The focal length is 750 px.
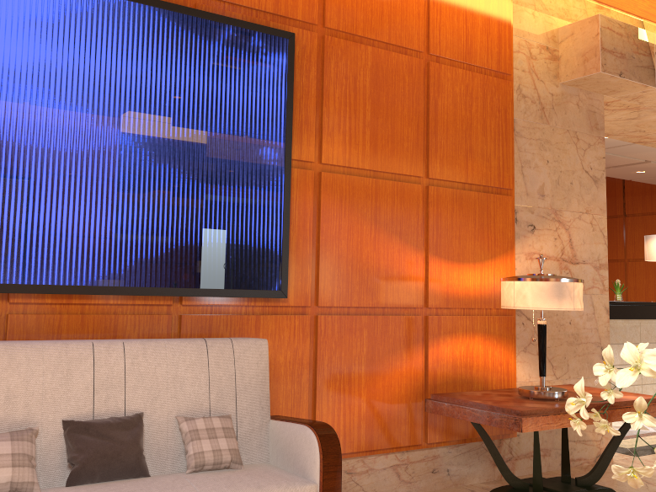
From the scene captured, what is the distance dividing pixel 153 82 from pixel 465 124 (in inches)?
84.1

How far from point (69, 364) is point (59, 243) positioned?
0.56 metres

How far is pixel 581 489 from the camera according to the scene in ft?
13.9

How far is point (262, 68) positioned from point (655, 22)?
12.9ft

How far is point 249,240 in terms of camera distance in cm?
386

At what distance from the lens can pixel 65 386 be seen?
3089 mm

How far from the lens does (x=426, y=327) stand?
15.0ft

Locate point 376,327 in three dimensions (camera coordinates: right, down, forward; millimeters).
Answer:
(277, 467, 4353)

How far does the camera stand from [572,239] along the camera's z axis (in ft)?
17.8

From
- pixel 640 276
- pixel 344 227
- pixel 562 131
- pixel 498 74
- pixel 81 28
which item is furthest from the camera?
pixel 640 276

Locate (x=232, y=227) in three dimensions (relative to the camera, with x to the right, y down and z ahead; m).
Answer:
(-0.49, -0.10, 3.81)

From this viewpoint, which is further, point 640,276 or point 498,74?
point 640,276

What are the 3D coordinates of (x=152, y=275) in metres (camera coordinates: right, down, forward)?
(-0.83, 0.14, 3.56)

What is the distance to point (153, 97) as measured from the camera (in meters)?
3.59

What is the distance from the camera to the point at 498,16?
16.6 feet

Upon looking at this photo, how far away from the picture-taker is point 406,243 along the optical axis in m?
4.51

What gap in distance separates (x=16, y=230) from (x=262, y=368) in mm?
1283

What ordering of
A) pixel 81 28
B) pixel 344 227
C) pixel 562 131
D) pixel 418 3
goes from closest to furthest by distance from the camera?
pixel 81 28, pixel 344 227, pixel 418 3, pixel 562 131

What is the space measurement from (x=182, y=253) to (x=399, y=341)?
4.86 feet

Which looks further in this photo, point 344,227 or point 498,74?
point 498,74

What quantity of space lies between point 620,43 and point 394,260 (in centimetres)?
245

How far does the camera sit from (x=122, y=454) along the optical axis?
3.05m

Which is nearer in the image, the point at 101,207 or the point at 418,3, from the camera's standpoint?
the point at 101,207
